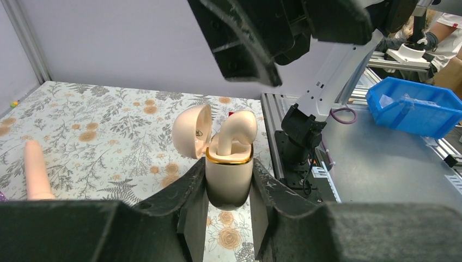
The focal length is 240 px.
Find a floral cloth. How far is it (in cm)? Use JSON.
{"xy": [100, 126], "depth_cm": 61.9}
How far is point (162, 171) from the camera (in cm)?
53.3
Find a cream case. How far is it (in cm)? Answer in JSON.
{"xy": [226, 148], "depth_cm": 10.4}
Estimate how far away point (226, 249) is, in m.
0.418
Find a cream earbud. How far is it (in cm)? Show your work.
Pixel: (238, 130)
Endpoints: (219, 131), (255, 135)
Span in the image = √((255 − 219)² + (135 − 131)²) = 36 px
Actual span ≈ 1.7 cm
Distance from the camera = focal length × actual span / span in the image = 240 × 1.7 / 36 = 11.3 cm
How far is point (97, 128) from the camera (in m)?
0.613
